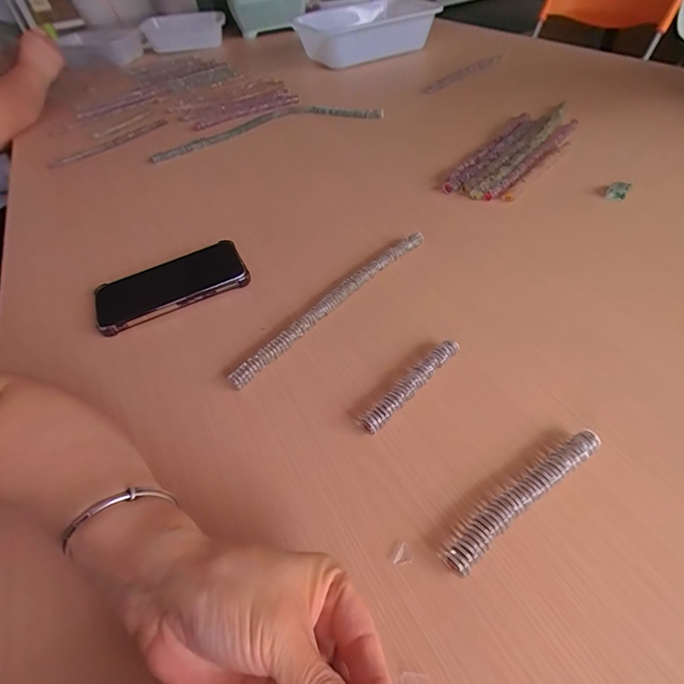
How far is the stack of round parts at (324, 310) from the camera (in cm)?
38.8
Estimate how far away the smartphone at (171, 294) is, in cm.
42.4
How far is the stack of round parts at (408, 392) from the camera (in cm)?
31.7
